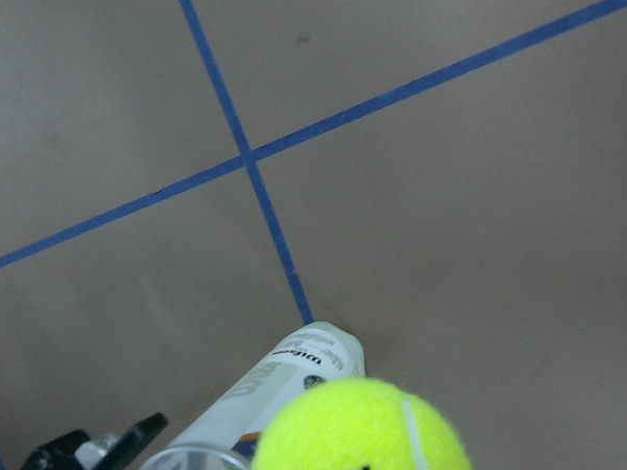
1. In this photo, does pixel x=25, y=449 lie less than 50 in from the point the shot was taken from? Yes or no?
Yes.
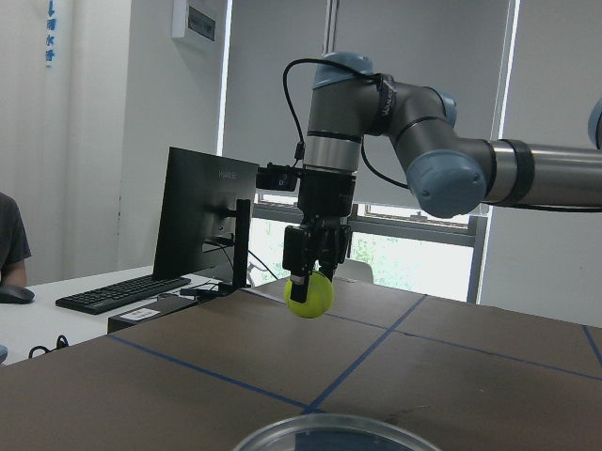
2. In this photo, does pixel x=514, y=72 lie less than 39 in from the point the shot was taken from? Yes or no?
No.
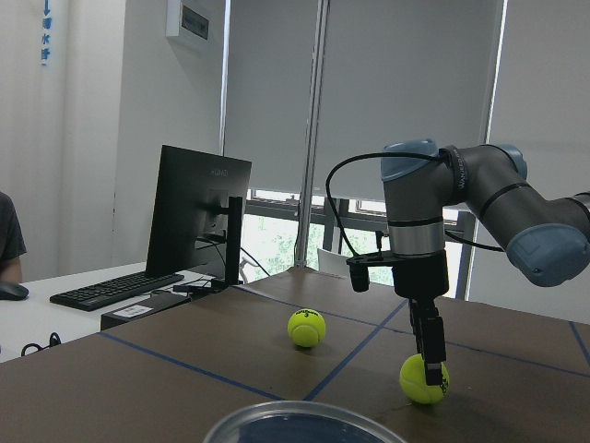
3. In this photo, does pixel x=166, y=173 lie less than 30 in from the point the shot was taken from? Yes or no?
No.
